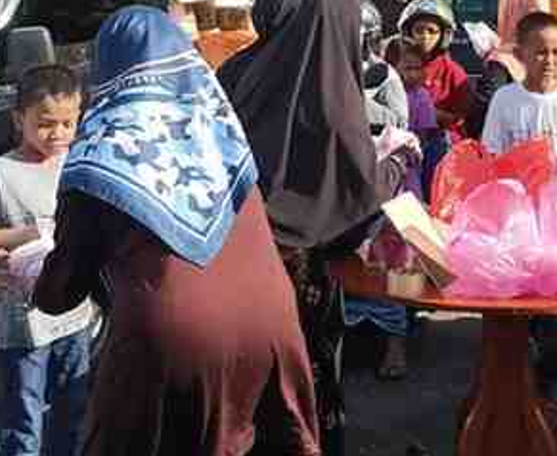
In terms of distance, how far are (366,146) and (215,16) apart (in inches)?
102

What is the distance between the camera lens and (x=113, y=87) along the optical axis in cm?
304

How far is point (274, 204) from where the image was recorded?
162 inches

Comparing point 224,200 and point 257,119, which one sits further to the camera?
point 257,119

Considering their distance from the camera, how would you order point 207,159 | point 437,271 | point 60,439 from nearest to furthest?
1. point 207,159
2. point 437,271
3. point 60,439

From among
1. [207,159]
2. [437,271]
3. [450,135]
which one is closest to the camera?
[207,159]

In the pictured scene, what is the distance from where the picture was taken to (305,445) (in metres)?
3.27

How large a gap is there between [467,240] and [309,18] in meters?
0.91

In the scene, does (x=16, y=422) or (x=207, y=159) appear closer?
(x=207, y=159)

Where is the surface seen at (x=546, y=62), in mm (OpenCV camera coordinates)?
(1065, -657, 5324)

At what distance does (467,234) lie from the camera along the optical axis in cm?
385

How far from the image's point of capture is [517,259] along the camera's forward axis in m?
3.75

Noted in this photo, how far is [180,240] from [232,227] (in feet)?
0.59

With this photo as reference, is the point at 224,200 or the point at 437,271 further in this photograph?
the point at 437,271

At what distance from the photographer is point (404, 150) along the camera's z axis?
4.91 meters

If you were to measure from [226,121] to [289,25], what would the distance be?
120 centimetres

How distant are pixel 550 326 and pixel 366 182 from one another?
6.60 feet

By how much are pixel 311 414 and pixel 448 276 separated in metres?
0.74

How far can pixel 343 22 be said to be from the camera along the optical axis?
4.26 metres

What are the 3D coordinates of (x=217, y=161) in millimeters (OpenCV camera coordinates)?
(-136, -148, 3056)

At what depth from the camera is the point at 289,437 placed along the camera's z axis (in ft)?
10.7

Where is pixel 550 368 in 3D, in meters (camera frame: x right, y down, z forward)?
(1.19, 0.62, 5.92)

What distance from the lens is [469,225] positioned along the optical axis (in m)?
3.89
